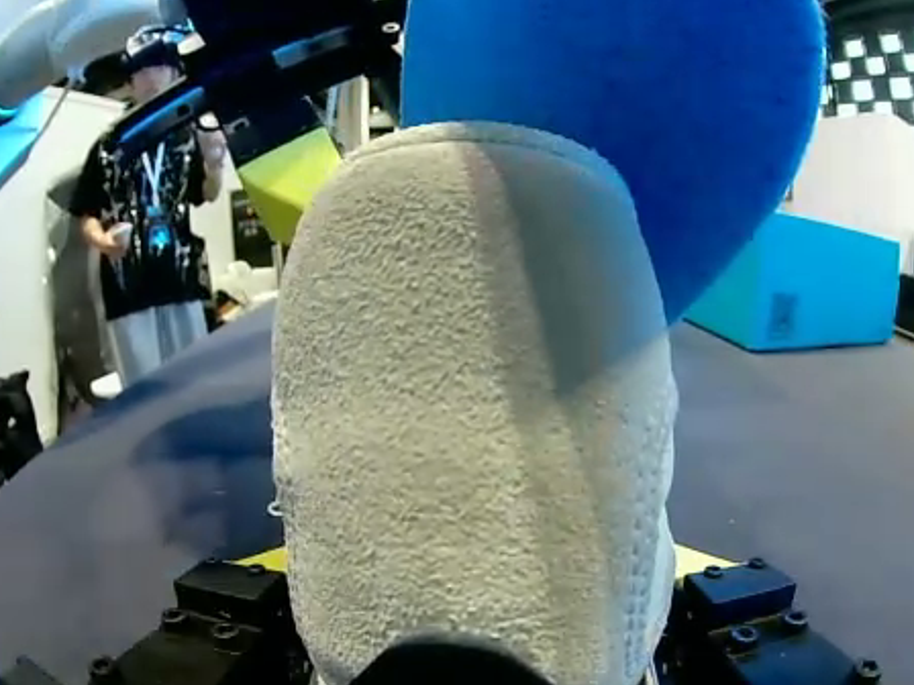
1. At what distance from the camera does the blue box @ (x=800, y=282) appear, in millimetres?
341
